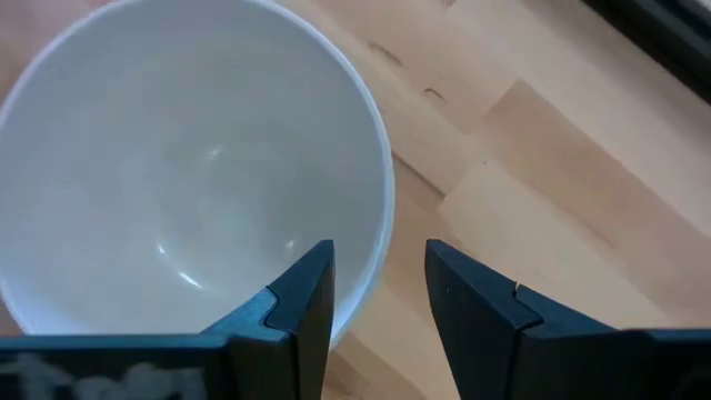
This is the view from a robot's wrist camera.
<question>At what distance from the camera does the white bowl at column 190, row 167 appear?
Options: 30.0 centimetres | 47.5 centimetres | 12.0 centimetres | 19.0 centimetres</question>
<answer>19.0 centimetres</answer>
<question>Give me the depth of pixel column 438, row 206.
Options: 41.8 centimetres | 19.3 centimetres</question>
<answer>19.3 centimetres</answer>
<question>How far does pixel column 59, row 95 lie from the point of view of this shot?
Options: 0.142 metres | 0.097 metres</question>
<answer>0.142 metres</answer>
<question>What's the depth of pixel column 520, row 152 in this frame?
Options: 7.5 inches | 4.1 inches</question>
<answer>7.5 inches</answer>
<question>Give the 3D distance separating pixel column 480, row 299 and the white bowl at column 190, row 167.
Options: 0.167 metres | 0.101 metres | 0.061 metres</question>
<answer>0.167 metres</answer>
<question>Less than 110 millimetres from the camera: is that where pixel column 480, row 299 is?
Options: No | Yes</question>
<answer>Yes</answer>
